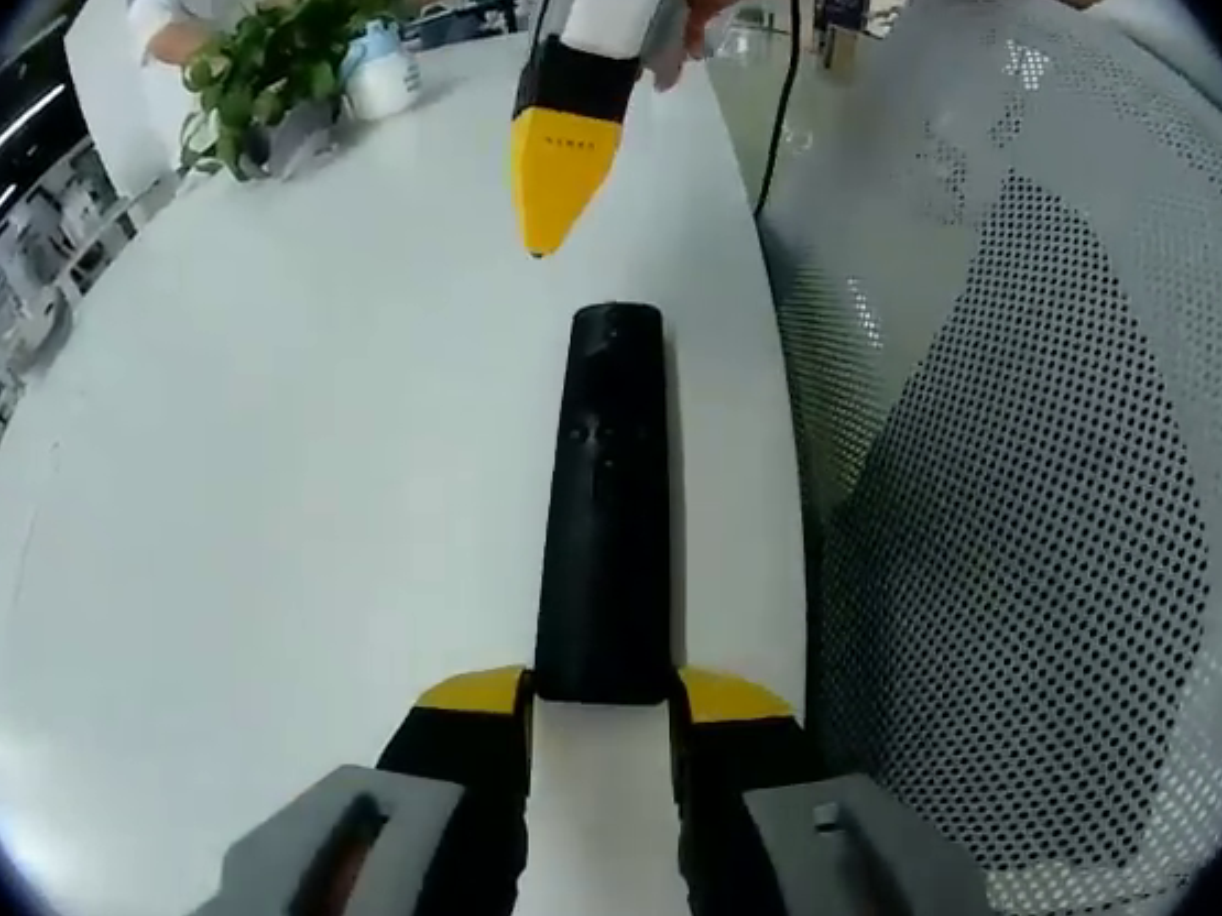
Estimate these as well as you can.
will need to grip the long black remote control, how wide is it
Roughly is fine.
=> Approximately 34 mm.
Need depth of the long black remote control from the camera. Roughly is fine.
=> About 115 mm from the camera.
